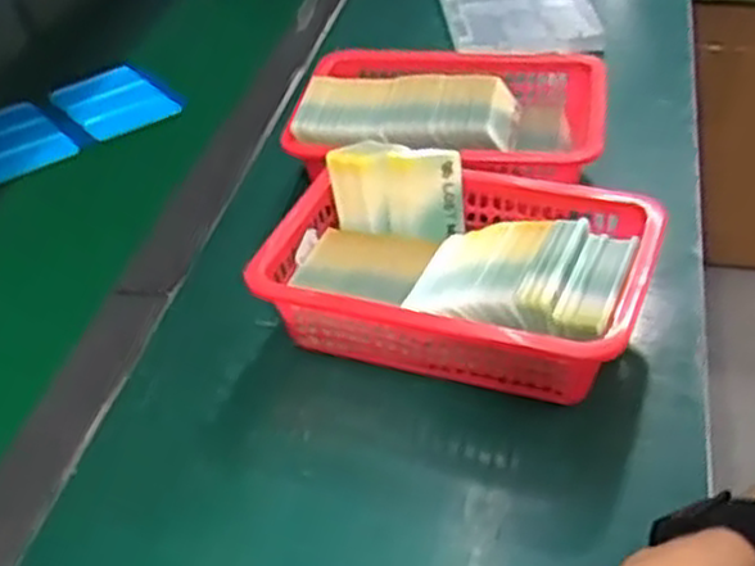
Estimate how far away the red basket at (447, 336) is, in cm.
58.9
